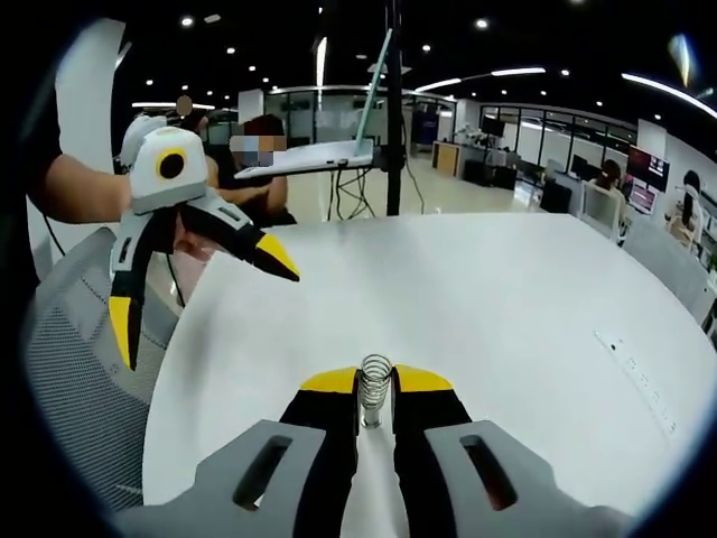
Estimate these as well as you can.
Next: depth of pixel (539,280) minus depth of pixel (212,201). [cm]
Answer:
15.9 cm.
What's the distance from my viewpoint to pixel (217,111) (cm)?
Answer:
407.1 cm.
What's the depth to pixel (398,250) (cm)?
Answer:
42.1 cm.
how far pixel (408,233) from pixel (217,111)
[cm]
Answer:
639.4 cm.
I want to know how far pixel (404,311) is from the camera. [cm]
Answer:
28.8 cm.
closer to camera: pixel (380,62) or pixel (408,233)?
Answer:
Pixel (380,62).
